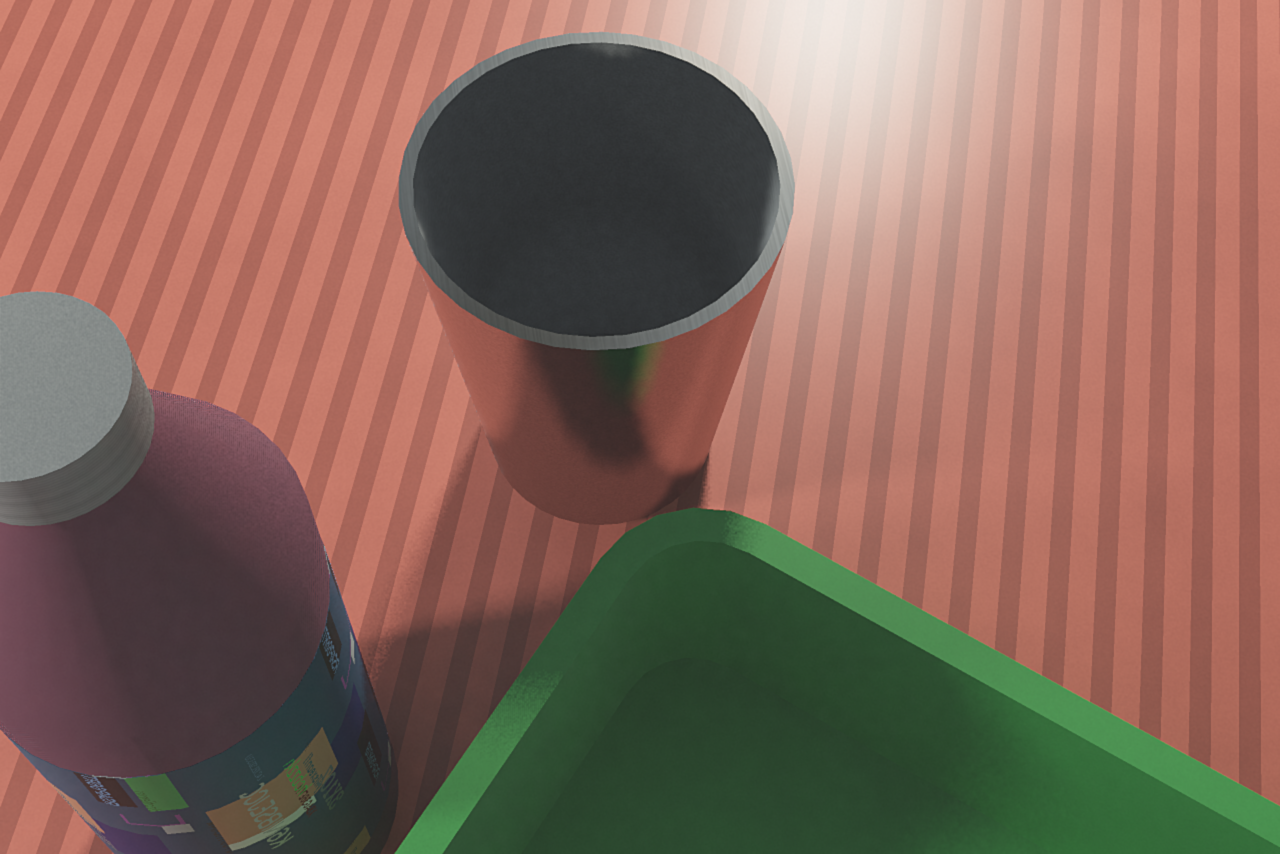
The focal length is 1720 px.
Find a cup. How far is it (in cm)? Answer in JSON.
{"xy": [597, 244], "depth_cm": 42.0}
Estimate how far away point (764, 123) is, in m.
0.359
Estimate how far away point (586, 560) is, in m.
0.420
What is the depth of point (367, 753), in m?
0.346
